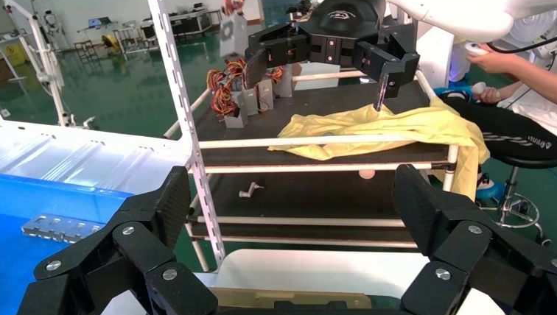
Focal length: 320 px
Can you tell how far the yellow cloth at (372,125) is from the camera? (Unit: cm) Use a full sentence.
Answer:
Relative to the camera, the yellow cloth at (372,125) sits at a depth of 122.4 cm.
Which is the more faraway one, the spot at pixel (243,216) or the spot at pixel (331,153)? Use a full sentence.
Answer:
Ranking the spot at pixel (243,216) and the spot at pixel (331,153) by depth, the farther comes out as the spot at pixel (243,216).
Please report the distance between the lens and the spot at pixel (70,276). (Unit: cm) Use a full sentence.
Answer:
Looking through the camera, the spot at pixel (70,276) is about 8.8 cm away.
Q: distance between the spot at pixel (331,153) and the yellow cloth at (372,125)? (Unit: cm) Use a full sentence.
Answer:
The vector from the spot at pixel (331,153) to the yellow cloth at (372,125) has a length of 20.2 cm.
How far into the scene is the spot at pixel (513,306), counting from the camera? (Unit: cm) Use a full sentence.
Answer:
The range from the camera to the spot at pixel (513,306) is 10.0 cm.
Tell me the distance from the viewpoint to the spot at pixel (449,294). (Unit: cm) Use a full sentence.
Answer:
The z-distance from the camera to the spot at pixel (449,294) is 7.8 cm.
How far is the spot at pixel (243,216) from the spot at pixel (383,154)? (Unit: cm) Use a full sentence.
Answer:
Going straight from the spot at pixel (243,216) to the spot at pixel (383,154) covers 69.8 cm.
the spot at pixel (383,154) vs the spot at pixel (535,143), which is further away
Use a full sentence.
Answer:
Between the spot at pixel (535,143) and the spot at pixel (383,154), the one that lies farther from the camera is the spot at pixel (535,143).
